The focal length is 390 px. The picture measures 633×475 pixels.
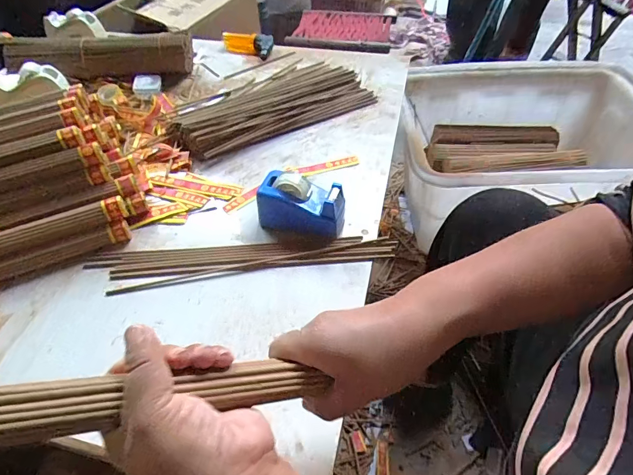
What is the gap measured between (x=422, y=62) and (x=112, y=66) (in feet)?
4.260

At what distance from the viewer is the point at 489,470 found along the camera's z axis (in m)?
0.660

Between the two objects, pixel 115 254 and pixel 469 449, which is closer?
pixel 115 254

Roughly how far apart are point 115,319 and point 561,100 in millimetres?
1094

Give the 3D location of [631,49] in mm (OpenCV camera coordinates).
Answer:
(1295, -771, 1662)

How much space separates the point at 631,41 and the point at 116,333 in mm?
2192

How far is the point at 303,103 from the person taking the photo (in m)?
0.635

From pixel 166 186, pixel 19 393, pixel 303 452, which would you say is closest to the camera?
pixel 19 393

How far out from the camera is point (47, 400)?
0.635 ft

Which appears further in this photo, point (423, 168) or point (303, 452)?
point (423, 168)

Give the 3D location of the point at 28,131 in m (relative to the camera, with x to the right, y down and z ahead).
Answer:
(-0.342, -0.126, 0.460)

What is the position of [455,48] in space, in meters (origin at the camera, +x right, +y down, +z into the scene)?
(0.596, -0.814, 1.721)

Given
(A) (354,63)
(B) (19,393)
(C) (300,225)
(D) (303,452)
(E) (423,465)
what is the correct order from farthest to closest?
(A) (354,63), (E) (423,465), (C) (300,225), (D) (303,452), (B) (19,393)

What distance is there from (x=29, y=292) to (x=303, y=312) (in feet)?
0.983

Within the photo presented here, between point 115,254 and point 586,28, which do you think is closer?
point 115,254

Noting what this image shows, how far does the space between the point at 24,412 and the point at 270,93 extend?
57.0 centimetres

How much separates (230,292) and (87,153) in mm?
238

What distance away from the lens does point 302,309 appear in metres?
0.412

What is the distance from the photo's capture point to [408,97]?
0.987m

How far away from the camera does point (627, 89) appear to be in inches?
36.15

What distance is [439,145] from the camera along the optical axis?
997mm

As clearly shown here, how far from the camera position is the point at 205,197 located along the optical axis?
51.4 cm

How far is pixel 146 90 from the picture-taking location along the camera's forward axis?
684 mm
